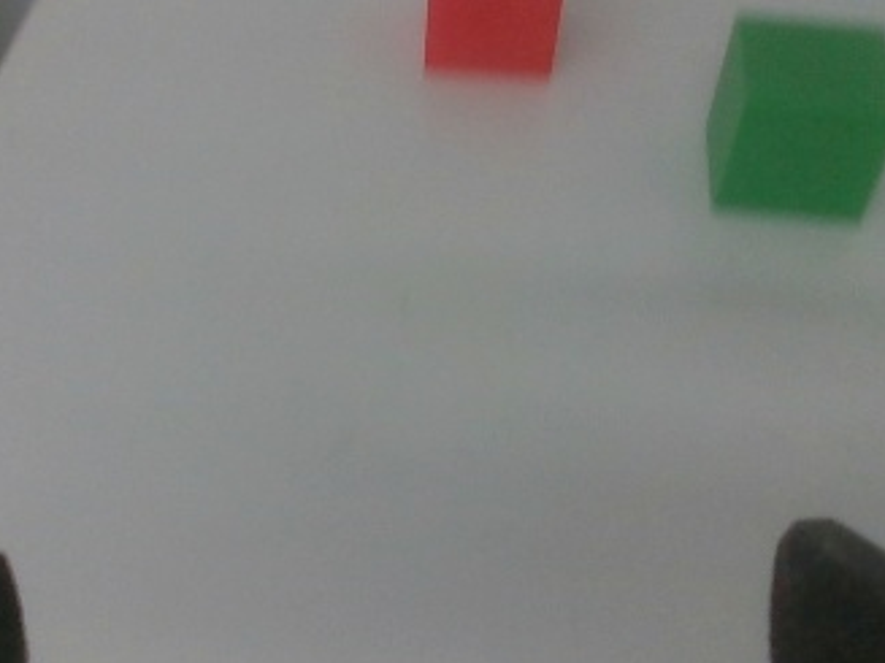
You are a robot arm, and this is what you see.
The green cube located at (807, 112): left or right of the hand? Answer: right
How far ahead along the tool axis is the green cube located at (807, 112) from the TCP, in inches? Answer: 11.3 inches
